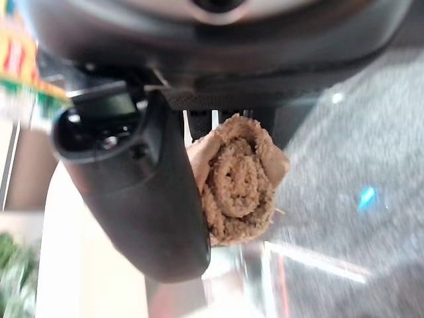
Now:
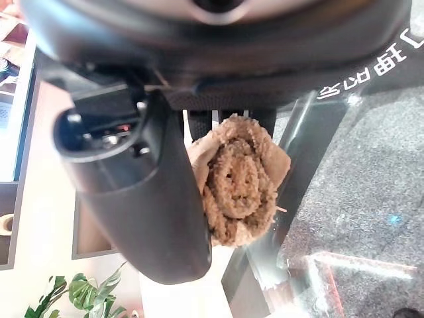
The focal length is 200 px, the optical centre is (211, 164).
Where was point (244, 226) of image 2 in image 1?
moved
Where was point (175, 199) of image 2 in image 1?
on the gripper
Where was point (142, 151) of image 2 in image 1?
moved
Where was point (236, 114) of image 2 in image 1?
moved
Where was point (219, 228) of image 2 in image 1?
moved
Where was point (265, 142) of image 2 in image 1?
moved
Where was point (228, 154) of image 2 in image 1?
moved
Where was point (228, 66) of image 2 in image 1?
on the gripper
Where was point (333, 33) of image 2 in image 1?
on the gripper
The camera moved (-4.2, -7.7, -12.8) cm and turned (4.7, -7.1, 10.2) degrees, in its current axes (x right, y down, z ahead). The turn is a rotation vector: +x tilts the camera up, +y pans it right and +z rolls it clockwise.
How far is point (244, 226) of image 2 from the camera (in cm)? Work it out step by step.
In image 1: it moved, so can't triangulate
Depth ≈ 9.1 cm
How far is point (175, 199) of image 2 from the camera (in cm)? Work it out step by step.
In image 1: it moves with the camera, so can't triangulate
Depth ≈ 7.0 cm
